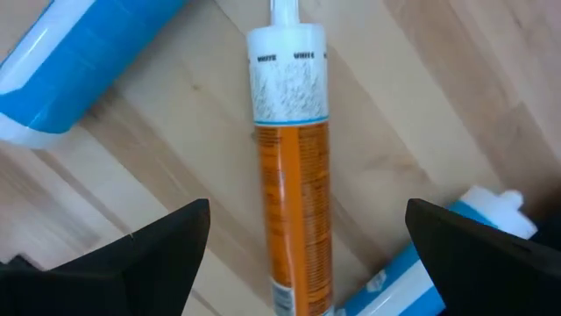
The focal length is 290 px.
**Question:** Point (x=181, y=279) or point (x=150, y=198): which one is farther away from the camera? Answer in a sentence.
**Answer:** In this photo, of point (x=181, y=279) and point (x=150, y=198), the more distant one is point (x=150, y=198).

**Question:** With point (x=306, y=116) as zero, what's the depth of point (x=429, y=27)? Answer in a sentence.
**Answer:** The depth offset of point (x=429, y=27) relative to point (x=306, y=116) is 32 mm.

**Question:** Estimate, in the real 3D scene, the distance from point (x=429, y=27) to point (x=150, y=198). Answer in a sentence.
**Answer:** The vector from point (x=429, y=27) to point (x=150, y=198) has a length of 247 mm.

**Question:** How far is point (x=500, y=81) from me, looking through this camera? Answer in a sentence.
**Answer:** The z-distance from the camera to point (x=500, y=81) is 211 mm.

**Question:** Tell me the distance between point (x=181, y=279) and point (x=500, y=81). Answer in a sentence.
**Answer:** The distance from point (x=181, y=279) to point (x=500, y=81) is 250 mm.

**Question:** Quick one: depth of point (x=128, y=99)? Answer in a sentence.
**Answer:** Seen from the camera, point (x=128, y=99) lies at a depth of 207 mm.

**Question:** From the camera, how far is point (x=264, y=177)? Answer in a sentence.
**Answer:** Along the camera's viewing axis, point (x=264, y=177) is 187 mm out.

